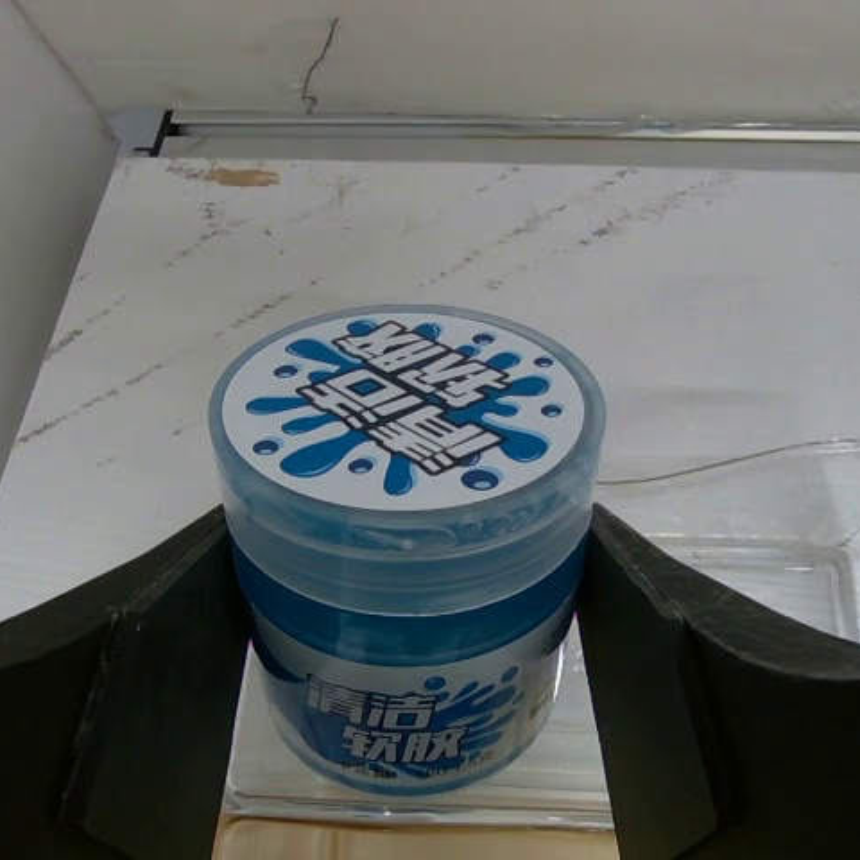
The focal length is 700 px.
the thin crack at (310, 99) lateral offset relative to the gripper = 0.051m left
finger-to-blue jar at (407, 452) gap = 0.052m
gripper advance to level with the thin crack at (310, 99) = 0.219m
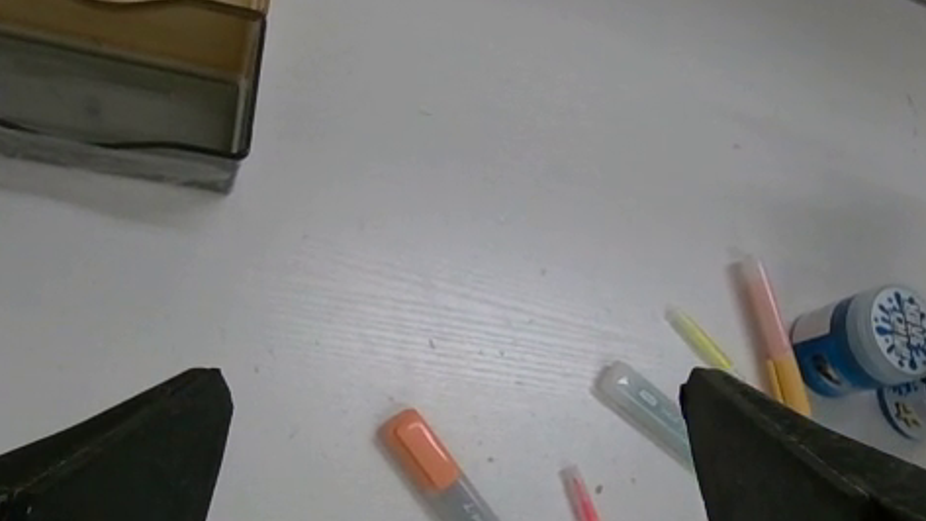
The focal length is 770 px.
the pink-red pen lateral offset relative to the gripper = 0.062m right
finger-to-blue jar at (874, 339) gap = 0.410m
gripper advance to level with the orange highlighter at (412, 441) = 0.114m
